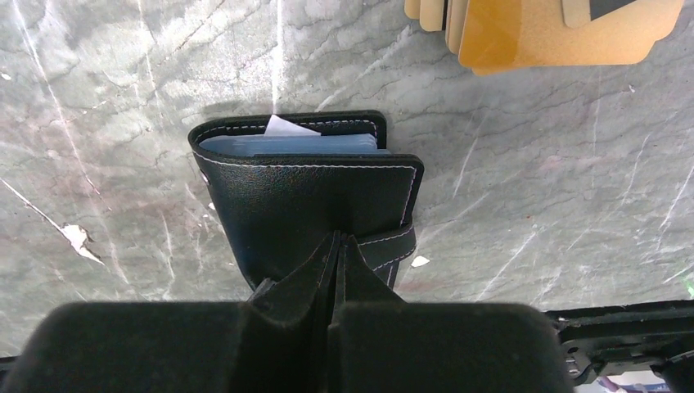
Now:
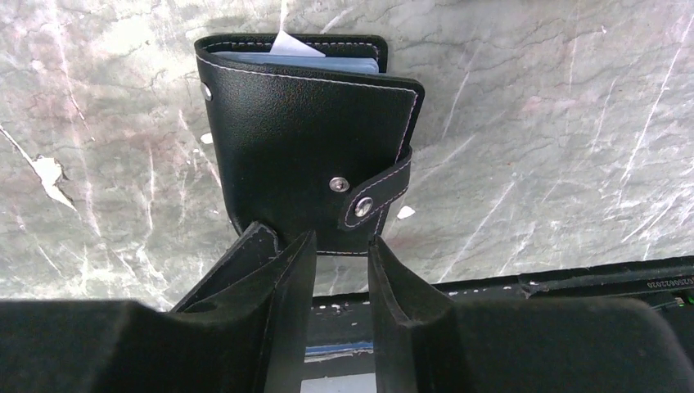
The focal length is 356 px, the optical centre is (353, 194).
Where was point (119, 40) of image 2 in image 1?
[121, 129]
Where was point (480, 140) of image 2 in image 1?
[495, 197]
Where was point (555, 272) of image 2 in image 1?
[586, 309]
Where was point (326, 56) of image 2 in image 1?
[322, 134]
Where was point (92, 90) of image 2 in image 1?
[104, 170]
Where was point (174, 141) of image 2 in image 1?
[184, 208]
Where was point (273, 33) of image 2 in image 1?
[267, 116]
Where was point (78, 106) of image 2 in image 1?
[92, 183]
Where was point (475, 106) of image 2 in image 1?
[487, 168]
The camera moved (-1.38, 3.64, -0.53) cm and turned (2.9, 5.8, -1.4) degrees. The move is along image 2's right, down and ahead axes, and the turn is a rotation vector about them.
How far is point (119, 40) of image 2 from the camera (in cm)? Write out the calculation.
Match in image 1: (121, 129)
Lens distortion: small
Without the rotation = (121, 129) rotated by (-2.9, -5.8, 1.4) degrees = (70, 137)
Shift in y = 137 - 40 = 97 px
Pixels from centre = 137 - 194 = -57 px
Depth = (focal length × move down - pixels from centre × move ahead) / shift = (356 × 3.64 - (-57) × (-0.53)) / 97 = (1295.84 - 30.21) / 97 = 1265.63 / 97 = 13.0 cm
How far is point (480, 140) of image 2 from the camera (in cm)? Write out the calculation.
Match in image 1: (495, 197)
Lens distortion: small
Without the rotation = (495, 197) rotated by (-2.9, -5.8, 1.4) degrees = (455, 218)
Shift in y = 218 - 140 = 78 px
Pixels from centre = 218 - 194 = 24 px
Depth = (focal length × move down - pixels from centre × move ahead) / shift = (356 × 3.64 - 24 × (-0.53)) / 78 = (1295.84 - (-12.72)) / 78 = 1308.56 / 78 = 16.8 cm
